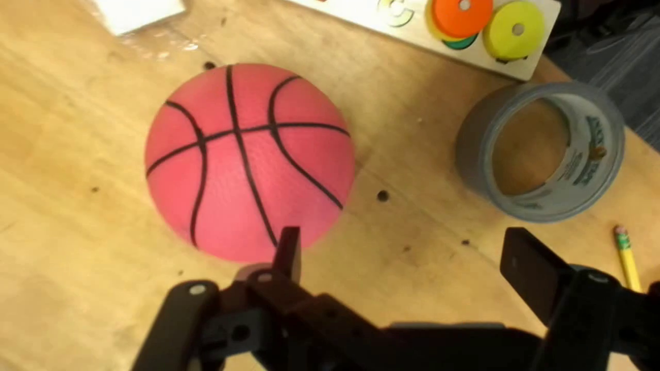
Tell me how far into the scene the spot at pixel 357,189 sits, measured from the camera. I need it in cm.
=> 29.8 cm
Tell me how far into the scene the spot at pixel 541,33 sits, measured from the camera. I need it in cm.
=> 24.6 cm
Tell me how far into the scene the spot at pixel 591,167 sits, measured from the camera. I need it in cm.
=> 25.6 cm
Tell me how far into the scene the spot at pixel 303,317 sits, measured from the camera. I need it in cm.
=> 9.0 cm
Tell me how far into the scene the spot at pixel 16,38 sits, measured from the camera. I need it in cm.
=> 27.1 cm
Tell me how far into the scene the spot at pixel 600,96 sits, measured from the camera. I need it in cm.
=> 22.8 cm
